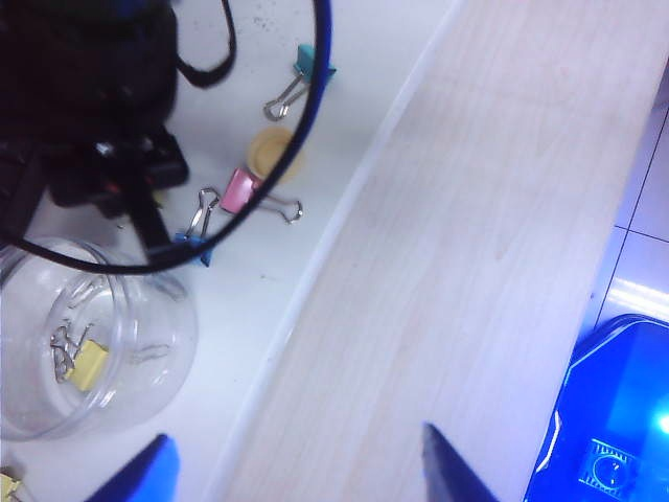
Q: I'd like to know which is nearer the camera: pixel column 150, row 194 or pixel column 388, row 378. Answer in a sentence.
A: Pixel column 150, row 194 is nearer.
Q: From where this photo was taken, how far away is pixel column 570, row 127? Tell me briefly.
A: Around 31.5 centimetres.
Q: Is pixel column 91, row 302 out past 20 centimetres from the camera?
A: yes
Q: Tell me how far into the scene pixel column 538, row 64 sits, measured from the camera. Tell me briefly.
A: 33.0 centimetres, roughly.
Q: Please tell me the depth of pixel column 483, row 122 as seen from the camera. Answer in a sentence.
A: Pixel column 483, row 122 sits about 32.9 centimetres away.
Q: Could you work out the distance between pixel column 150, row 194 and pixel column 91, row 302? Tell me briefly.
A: approx 13.2 centimetres
